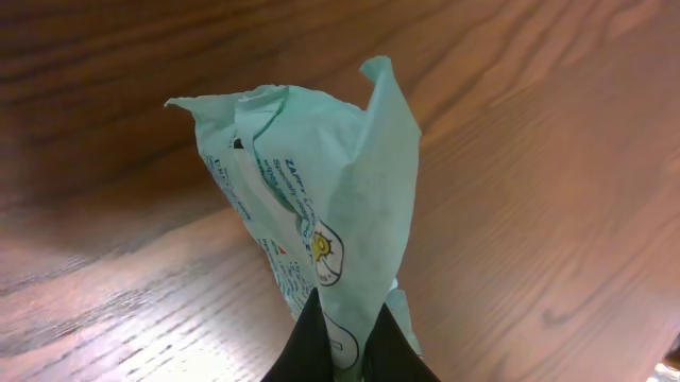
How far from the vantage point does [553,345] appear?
0.30 m

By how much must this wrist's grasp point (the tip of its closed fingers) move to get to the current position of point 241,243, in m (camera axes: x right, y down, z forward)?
(-0.039, -0.012, 0.049)

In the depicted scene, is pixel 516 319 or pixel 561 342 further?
pixel 561 342

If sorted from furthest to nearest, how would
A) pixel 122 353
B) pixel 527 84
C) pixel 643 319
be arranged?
pixel 643 319, pixel 527 84, pixel 122 353

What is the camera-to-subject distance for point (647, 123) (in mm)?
339

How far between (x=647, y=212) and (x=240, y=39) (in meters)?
0.46

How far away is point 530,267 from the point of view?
0.27 meters

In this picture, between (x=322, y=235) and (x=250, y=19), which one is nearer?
(x=322, y=235)

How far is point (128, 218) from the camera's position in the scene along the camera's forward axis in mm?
121

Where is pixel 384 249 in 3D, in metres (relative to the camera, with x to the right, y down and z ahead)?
(0.010, 0.013, 0.074)

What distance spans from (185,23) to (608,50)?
32.1 cm

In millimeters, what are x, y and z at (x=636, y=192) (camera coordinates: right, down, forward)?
(308, 3, 350)

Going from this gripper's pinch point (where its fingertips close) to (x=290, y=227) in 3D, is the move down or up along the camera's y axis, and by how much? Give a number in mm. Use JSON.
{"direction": "up", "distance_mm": 24}

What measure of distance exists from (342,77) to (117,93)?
0.09 m

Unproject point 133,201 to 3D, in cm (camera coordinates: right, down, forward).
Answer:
(-7.2, 0.4, 12.1)

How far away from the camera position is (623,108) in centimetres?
30.7

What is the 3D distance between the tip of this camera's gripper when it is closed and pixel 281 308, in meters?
0.07

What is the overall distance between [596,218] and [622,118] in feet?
0.30

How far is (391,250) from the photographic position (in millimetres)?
76

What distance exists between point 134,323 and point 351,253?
0.340 ft

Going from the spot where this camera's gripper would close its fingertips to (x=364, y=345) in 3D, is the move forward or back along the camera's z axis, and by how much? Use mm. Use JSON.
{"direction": "back", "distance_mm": 25}

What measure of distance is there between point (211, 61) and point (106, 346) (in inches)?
4.37

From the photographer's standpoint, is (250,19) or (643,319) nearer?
(250,19)

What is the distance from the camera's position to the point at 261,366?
0.16 m

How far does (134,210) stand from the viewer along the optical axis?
12.2cm

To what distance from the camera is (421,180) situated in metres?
0.19

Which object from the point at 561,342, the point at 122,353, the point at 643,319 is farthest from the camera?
the point at 643,319
